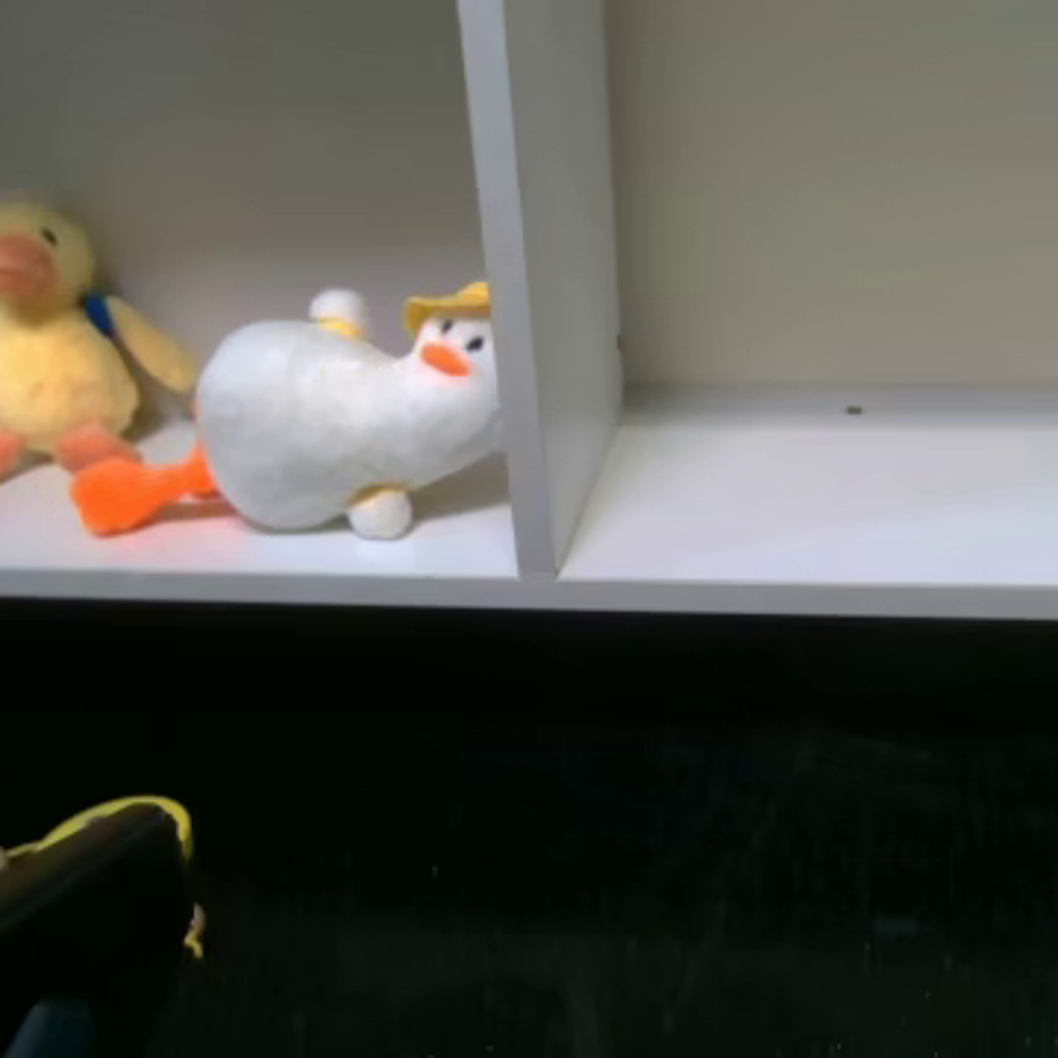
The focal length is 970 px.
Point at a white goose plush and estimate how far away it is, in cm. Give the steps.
Location: (312, 418)
Endpoints: (278, 322), (291, 527)
Size in the image = sqrt((291 - 278)^2 + (527 - 322)^2) = 205 px
Physical size ≈ 7.4 cm
Depth = focal length * physical size / size in the image = 970 * 7.4 / 205 = 35.0 cm
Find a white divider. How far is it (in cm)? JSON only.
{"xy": [539, 280], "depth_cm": 29.4}
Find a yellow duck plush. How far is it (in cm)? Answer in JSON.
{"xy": [13, 336], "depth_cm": 41.2}
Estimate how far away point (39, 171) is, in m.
0.445
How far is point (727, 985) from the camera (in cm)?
28.4
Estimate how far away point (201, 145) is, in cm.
43.6
